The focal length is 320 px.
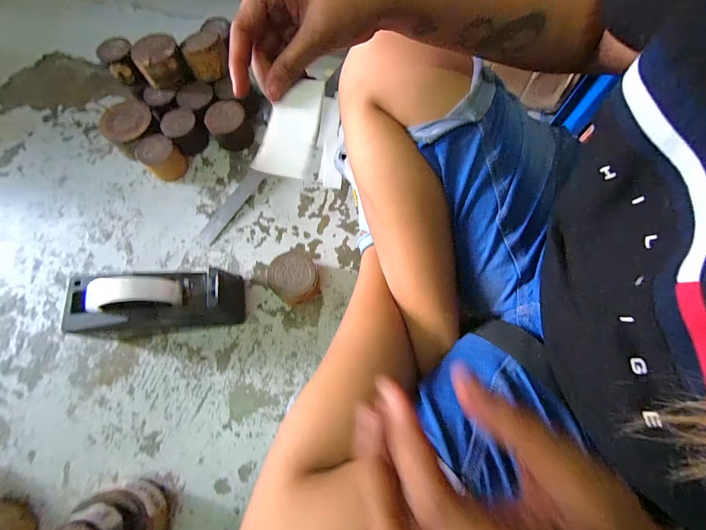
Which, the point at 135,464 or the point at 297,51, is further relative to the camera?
the point at 135,464

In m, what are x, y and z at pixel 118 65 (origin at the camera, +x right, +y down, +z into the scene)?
(-0.405, -0.344, 0.552)

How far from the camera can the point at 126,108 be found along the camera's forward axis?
0.567m

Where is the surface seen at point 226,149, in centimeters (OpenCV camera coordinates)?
(-23.3, -21.3, 58.9)

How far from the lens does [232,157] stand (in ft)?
1.939

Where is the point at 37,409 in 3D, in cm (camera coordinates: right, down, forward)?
(-44.7, 20.4, 45.5)

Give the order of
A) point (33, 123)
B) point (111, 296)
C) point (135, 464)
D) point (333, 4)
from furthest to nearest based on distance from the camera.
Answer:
point (33, 123), point (135, 464), point (111, 296), point (333, 4)

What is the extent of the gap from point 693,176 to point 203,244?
565 mm

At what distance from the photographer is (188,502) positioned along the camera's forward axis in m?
0.418

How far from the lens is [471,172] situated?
1.131 ft

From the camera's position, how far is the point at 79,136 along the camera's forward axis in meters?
0.618

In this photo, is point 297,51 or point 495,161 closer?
point 297,51

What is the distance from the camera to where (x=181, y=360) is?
475mm

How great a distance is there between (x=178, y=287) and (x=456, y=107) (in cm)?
39.5

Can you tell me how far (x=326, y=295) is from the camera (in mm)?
505

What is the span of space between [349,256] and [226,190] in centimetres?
25.6

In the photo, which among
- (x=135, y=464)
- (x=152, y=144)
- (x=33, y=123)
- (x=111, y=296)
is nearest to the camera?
(x=111, y=296)

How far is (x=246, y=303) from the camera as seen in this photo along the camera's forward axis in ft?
1.639

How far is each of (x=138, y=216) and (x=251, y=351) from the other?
1.035ft

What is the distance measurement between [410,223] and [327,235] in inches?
7.71

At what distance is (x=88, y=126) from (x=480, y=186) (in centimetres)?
73.7

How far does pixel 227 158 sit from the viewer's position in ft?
1.929

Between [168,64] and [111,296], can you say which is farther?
[168,64]
